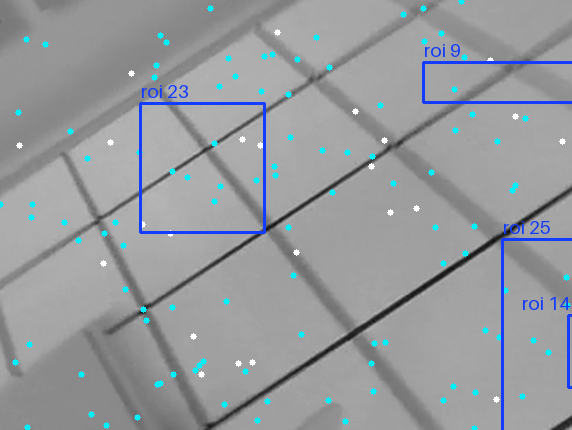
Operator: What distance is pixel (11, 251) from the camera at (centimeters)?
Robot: 53
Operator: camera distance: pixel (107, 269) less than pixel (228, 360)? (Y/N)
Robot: N
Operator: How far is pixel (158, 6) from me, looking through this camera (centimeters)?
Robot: 59
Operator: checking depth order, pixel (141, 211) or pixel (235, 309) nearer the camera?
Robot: pixel (235, 309)
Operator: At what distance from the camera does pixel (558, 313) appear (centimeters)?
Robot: 38
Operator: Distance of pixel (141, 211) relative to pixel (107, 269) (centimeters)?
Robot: 5
